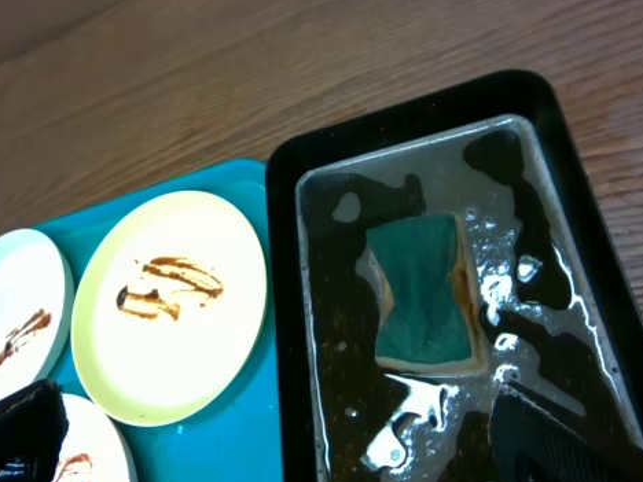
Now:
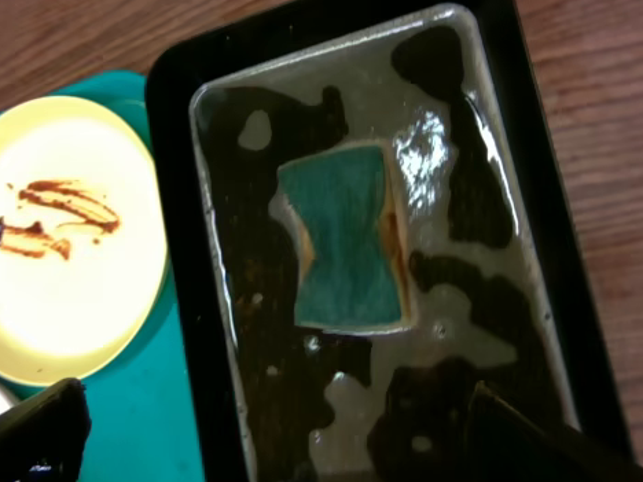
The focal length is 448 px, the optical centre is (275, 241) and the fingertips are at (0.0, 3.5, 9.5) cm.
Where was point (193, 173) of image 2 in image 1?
[294, 237]
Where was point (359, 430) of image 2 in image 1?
[430, 470]
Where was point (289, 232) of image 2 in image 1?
[372, 287]
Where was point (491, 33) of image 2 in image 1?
[544, 133]
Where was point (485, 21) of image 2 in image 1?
[540, 125]
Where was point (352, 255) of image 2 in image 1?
[427, 300]
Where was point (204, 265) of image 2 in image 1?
[297, 311]
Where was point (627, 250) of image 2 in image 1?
out of view
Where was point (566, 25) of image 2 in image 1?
[611, 130]
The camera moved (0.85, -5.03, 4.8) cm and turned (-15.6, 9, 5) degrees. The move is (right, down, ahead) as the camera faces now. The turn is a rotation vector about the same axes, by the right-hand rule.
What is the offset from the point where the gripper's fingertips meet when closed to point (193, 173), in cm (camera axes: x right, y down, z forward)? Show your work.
Same point in image 1: (294, 237)
Lens distortion: small
Without the rotation = (294, 237) rotated by (15.6, -9, -5) degrees = (216, 113)
Parallax in y = 113 − 173 = -60 px
Pixels from centre = 113 − 241 = -128 px
Depth = (focal length × move down − pixels from centre × move ahead) ÷ parallax = (448 × (-5.03) − (-128) × 4.8) ÷ (-60) = (-2253.44 − (-614.4)) ÷ (-60) = -1639.04 ÷ (-60) = 27.3 cm
Right of the camera = (x − centre x) × depth ÷ focal length = (193 − 275) × 27.3 ÷ 448 = -5.0 cm
Down from the camera = (y − centre y) × depth ÷ focal length = (173 − 241) × 27.3 ÷ 448 = -4.1 cm
From the fingertips = (right, down, depth) − fingertips = (-5.0, -4.1, 27.3) − (0.0, 3.5, 9.5) = (-5.0, -7.6, 17.8) cm
Between the fingers? no
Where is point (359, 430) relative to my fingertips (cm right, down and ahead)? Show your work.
Same point in image 1: (430, 470)
Lens distortion: small
Without the rotation = (430, 470) rotated by (15.6, -9, -5) degrees = (356, 317)
Parallax in y = 317 − 430 = -113 px
Pixels from centre = 317 − 241 = 76 px
Depth = (focal length × move down − pixels from centre × move ahead) ÷ parallax = (448 × (-5.03) − 76 × 4.8) ÷ (-113) = (-2253.44 − 364.8) ÷ (-113) = -2618.24 ÷ (-113) = 23.2 cm
Right of the camera = (x − centre x) × depth ÷ focal length = (359 − 275) × 23.2 ÷ 448 = 4.3 cm
Down from the camera = (y − centre y) × depth ÷ focal length = (430 − 241) × 23.2 ÷ 448 = 9.8 cm
From the fingertips = (right, down, depth) − fingertips = (4.3, 9.8, 23.2) − (0.0, 3.5, 9.5) = (4.3, 6.3, 13.7) cm
Between the fingers? no
